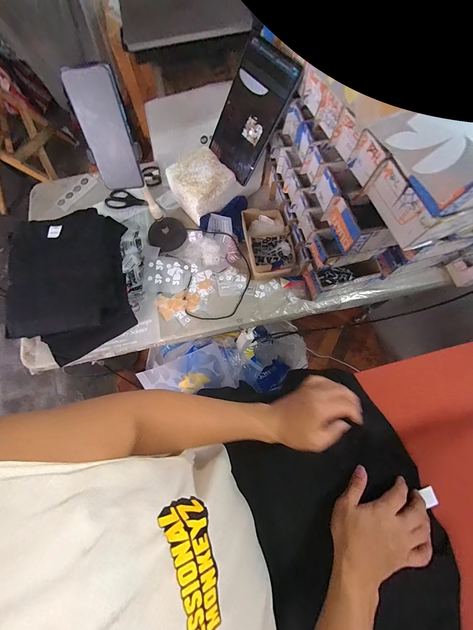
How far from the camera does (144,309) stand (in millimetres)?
662

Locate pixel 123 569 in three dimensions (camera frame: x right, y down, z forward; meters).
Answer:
(-0.063, 0.143, 0.140)

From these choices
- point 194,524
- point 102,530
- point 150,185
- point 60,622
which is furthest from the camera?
point 150,185

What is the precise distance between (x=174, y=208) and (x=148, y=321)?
36.7 cm

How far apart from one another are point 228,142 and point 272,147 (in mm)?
120

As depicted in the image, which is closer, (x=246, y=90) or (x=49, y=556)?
(x=49, y=556)

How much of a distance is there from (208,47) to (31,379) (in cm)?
177.9

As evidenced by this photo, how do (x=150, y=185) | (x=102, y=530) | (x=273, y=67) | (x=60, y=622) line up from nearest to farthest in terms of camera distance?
1. (x=60, y=622)
2. (x=102, y=530)
3. (x=273, y=67)
4. (x=150, y=185)

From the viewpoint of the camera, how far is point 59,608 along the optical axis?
114 millimetres

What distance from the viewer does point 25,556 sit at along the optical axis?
11.8 cm

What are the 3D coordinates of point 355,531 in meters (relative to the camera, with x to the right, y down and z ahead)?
(0.164, 0.298, 0.343)

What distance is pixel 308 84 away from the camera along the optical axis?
1.611ft

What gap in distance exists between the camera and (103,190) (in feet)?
2.551

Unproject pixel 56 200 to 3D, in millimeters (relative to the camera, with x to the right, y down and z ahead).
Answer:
(-566, -361, 782)

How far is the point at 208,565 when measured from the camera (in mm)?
189

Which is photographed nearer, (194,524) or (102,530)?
(102,530)

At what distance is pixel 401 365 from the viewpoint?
476 mm

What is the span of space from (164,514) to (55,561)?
0.079 m

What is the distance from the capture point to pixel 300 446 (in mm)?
354

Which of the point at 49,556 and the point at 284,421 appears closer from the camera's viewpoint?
the point at 49,556

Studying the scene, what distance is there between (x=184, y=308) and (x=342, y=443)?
46.3 centimetres

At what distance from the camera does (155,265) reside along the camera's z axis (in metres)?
0.682

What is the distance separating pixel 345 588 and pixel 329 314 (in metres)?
1.189
